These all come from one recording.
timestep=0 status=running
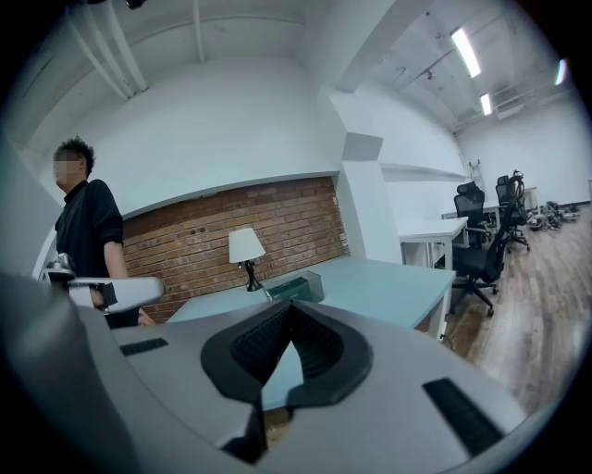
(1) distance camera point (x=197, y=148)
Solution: ~73.8 centimeters
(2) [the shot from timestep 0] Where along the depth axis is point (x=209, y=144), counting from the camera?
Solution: ~76.1 centimeters
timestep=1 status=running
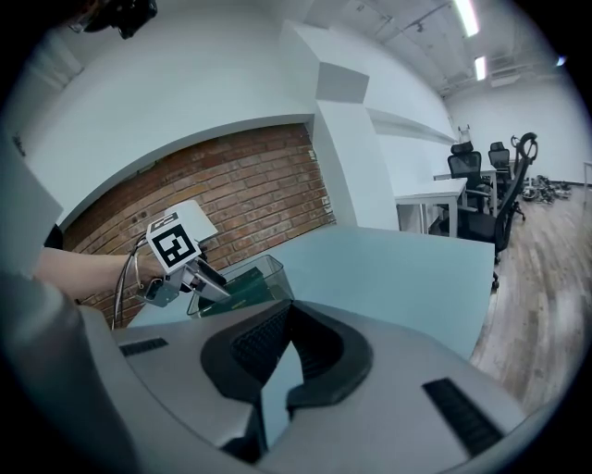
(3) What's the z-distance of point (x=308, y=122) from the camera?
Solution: ~72.8 centimeters
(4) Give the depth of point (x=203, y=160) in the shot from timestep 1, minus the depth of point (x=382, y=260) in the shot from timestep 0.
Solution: -38.9 centimeters
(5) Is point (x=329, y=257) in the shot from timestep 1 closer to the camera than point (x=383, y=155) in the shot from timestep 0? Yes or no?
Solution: Yes
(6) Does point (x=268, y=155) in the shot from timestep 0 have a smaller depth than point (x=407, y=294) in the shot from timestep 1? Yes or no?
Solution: No
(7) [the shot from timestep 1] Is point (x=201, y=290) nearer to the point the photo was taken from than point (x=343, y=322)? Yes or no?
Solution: No
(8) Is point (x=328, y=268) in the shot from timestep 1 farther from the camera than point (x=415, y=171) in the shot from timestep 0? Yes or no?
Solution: No
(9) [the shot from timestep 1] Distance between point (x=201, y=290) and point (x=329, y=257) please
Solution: ~37.6 centimeters
